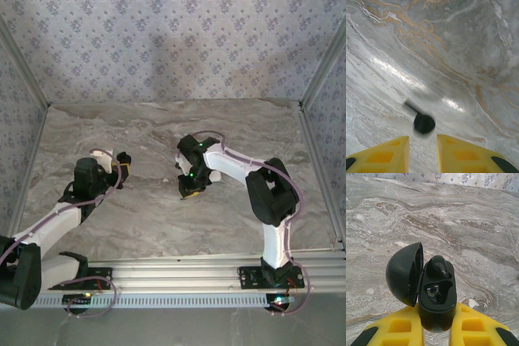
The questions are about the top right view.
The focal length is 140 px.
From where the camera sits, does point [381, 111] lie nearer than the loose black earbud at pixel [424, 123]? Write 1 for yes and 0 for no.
0
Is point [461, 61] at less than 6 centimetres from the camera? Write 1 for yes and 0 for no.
0
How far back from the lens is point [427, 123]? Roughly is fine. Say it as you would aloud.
eleven centimetres
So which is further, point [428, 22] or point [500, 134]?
point [500, 134]
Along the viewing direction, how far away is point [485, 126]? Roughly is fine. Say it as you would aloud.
twelve centimetres
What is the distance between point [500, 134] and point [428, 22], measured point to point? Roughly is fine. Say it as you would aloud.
ten centimetres
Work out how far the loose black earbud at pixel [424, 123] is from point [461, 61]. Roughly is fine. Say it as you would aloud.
five centimetres
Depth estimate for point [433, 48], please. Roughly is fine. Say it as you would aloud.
ten centimetres
